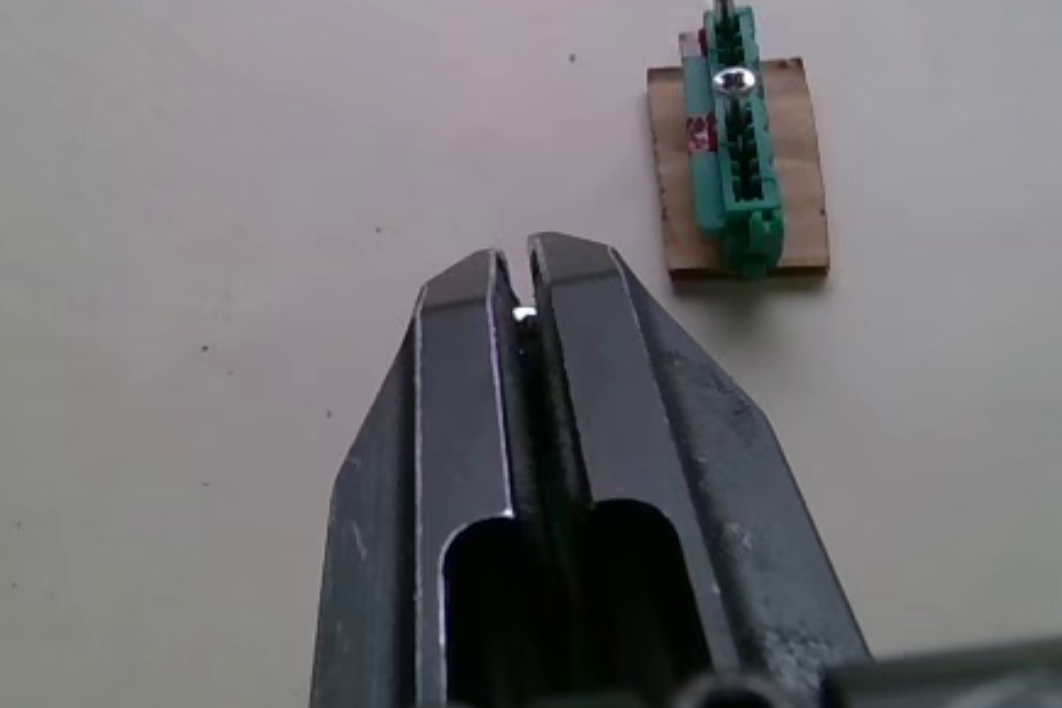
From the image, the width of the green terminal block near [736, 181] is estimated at 0.013m.
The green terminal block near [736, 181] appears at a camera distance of 0.147m.
